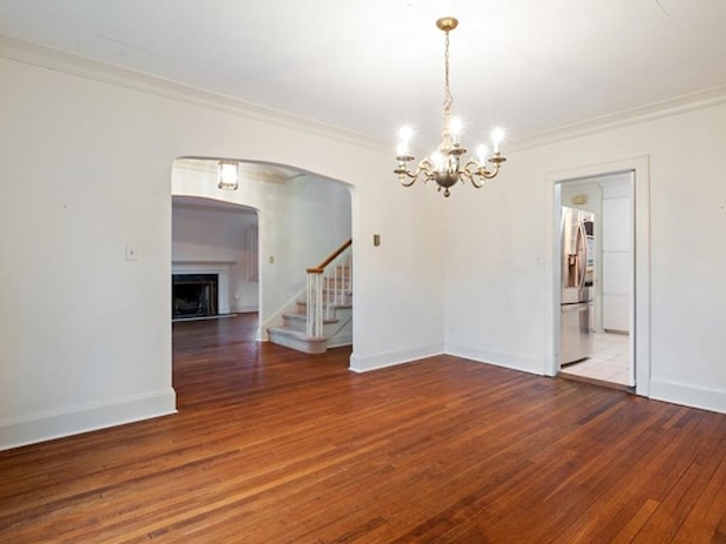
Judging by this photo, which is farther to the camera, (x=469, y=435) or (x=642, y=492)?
(x=469, y=435)

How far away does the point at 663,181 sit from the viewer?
11.2 feet

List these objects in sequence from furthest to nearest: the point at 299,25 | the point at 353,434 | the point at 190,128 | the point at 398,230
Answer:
the point at 398,230
the point at 190,128
the point at 353,434
the point at 299,25

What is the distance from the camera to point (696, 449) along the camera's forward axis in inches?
98.5

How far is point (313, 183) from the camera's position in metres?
7.16

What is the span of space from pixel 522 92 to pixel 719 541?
10.5 feet

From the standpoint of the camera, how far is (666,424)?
2909mm

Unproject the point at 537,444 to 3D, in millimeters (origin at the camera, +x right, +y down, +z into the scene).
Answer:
(1224, 1198, 2663)

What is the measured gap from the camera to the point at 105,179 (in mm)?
3186

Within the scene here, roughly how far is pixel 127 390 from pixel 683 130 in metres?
5.20

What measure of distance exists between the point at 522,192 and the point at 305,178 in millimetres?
3901

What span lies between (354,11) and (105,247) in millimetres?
2500

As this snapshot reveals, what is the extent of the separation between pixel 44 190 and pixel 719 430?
5.25 meters

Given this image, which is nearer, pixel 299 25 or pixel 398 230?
pixel 299 25

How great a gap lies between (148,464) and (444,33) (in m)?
3.29

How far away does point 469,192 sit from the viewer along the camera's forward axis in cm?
513

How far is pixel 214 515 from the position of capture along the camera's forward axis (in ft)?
6.66

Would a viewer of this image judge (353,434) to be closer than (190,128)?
Yes

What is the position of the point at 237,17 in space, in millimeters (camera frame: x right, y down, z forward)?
(-739, -1525, 2410)

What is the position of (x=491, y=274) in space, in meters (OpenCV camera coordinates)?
(1.64, 0.03, 4.87)

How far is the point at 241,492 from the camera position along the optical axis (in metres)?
2.23

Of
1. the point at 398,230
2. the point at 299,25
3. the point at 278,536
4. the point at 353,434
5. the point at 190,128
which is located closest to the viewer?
the point at 278,536

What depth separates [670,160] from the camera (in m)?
3.38
